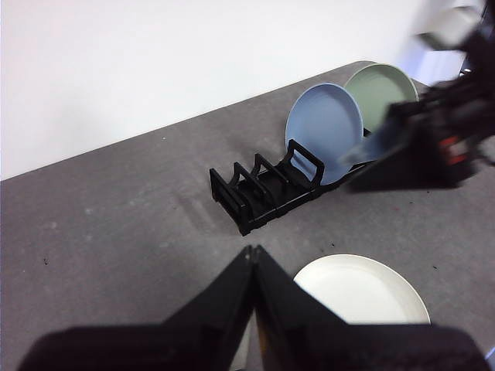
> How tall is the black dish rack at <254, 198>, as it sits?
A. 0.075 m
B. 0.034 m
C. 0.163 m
A.
